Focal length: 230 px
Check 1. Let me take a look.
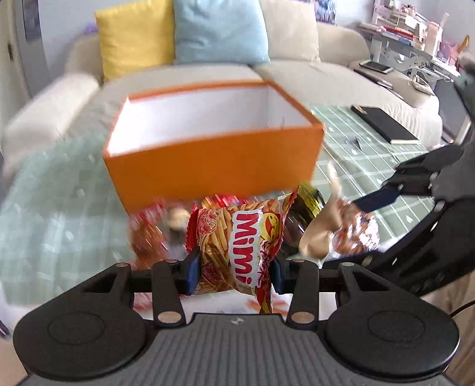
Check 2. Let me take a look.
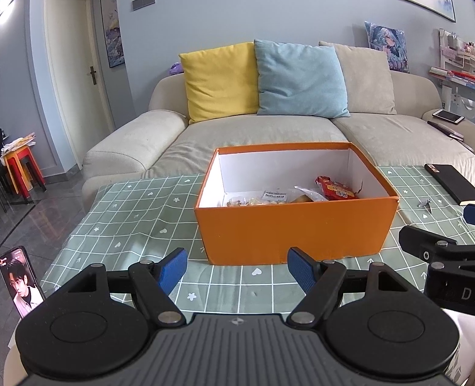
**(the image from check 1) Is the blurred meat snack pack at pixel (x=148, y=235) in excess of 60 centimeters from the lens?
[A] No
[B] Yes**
A

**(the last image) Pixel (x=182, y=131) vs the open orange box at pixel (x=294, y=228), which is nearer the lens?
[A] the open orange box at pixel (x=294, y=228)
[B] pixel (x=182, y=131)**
A

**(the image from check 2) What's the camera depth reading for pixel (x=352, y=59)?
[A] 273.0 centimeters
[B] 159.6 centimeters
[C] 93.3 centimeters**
C

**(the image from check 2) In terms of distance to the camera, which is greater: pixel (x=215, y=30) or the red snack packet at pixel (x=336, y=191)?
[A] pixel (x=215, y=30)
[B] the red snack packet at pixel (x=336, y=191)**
A

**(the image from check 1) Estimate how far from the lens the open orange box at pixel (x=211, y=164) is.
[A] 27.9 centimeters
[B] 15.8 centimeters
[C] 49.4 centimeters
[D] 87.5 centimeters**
A

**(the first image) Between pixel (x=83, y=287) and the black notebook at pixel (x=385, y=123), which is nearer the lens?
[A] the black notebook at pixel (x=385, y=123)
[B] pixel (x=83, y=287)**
B

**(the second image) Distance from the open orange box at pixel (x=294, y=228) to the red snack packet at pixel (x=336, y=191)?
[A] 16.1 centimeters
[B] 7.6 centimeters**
A

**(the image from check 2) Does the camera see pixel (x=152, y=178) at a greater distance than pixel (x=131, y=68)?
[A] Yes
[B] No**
B

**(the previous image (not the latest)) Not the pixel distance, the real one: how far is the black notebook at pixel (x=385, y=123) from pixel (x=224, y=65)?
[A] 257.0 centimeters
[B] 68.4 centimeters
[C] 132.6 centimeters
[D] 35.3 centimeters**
B

